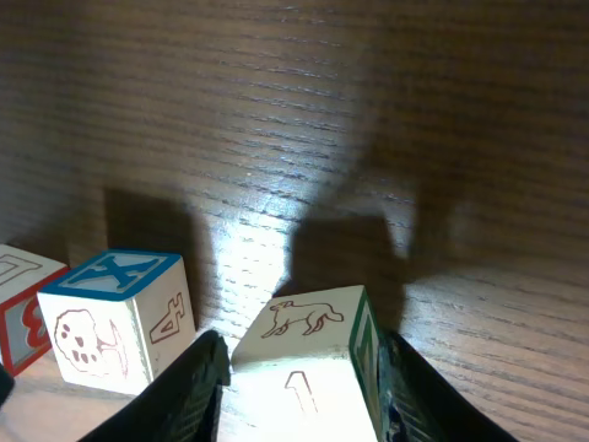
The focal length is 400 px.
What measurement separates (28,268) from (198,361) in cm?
9.0

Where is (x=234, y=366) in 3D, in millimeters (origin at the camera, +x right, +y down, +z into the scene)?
(-13, 32, 89)

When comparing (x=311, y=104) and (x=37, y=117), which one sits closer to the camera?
(x=311, y=104)

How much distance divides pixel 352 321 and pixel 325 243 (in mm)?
24

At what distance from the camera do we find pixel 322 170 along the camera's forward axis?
0.10 metres

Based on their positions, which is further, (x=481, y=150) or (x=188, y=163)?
(x=188, y=163)

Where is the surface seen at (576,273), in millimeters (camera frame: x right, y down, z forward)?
(67, 12, 94)

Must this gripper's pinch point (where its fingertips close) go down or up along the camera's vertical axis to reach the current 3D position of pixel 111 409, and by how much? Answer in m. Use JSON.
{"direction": "down", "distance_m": 0.044}

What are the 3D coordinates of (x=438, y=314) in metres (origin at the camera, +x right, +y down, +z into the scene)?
(0.039, 0.025, 0.108)

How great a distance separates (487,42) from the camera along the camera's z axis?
0.08 metres

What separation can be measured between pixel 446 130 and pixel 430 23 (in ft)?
0.08

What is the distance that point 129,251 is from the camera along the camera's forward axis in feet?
0.43

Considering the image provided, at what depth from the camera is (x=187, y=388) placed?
0.239 ft

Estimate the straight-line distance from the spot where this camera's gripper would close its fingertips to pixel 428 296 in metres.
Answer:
0.04

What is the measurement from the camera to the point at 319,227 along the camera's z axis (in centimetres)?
10.9

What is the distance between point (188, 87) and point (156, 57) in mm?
12

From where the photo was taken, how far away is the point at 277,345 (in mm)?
92

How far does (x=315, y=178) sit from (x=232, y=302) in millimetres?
50

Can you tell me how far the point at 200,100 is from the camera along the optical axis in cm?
10.6

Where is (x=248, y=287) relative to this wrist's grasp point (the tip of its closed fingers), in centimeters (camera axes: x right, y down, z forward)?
(-1.4, -1.4, 2.8)

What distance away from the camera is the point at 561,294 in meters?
0.10

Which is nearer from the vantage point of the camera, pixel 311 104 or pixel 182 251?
pixel 311 104

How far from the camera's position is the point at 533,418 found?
0.11 meters

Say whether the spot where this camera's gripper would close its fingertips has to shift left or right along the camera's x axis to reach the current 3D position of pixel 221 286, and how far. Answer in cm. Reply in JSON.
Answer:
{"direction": "left", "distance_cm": 2.3}

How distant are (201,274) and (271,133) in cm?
5.1
